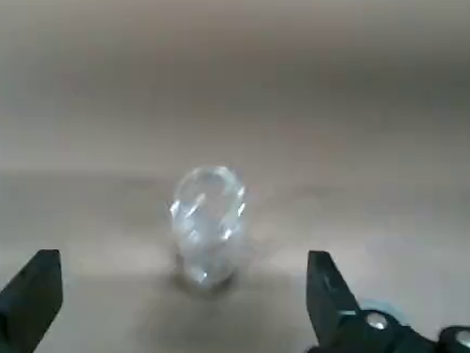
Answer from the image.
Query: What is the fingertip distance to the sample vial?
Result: about 0.049m
